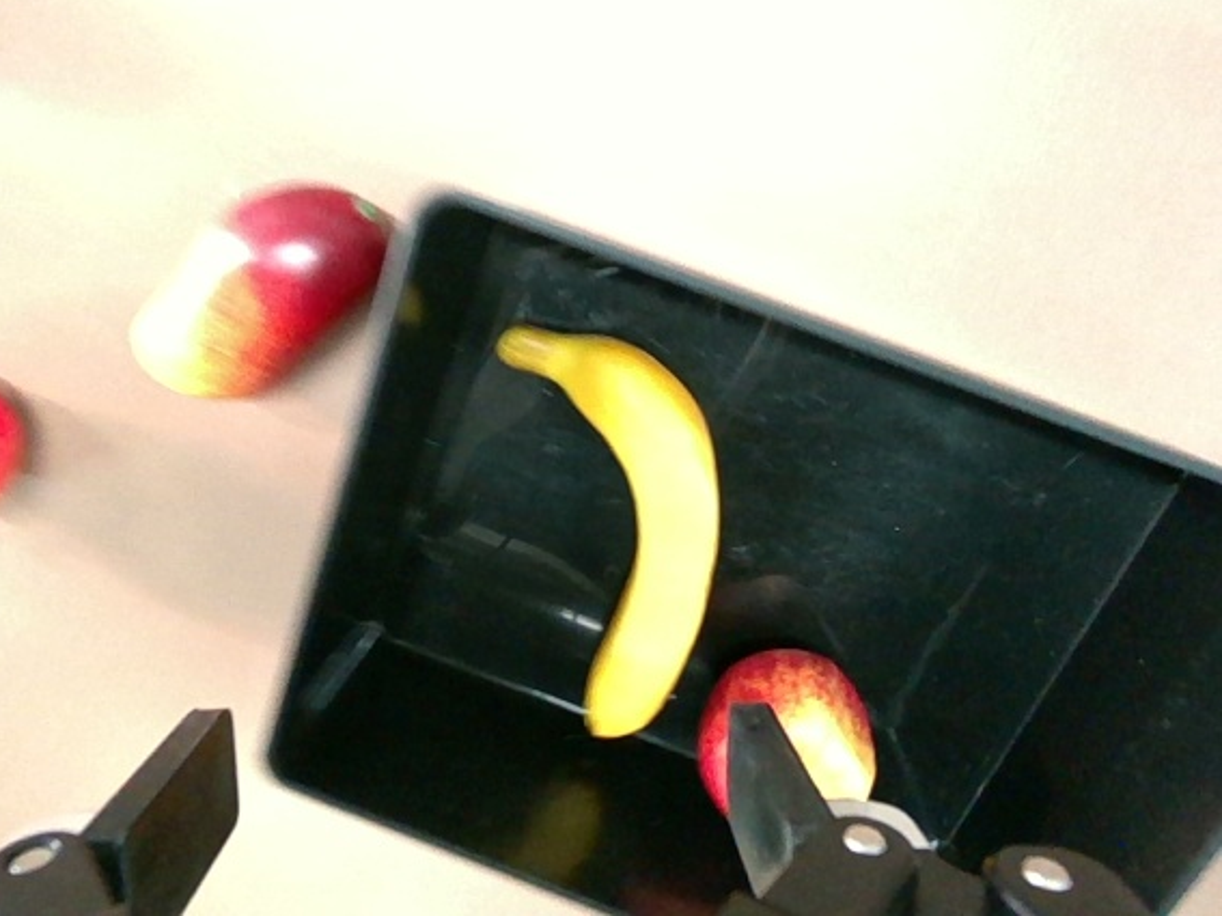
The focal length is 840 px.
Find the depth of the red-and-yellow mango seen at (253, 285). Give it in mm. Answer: Depth: 317 mm.
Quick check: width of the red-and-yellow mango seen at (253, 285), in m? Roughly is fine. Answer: Looks like 0.06 m.
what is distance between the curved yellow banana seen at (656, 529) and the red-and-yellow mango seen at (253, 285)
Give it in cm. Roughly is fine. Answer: It's about 18 cm.
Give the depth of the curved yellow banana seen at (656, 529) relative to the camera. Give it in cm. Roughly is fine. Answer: Estimated at 34 cm.
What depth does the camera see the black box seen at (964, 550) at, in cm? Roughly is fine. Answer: Maybe 36 cm.
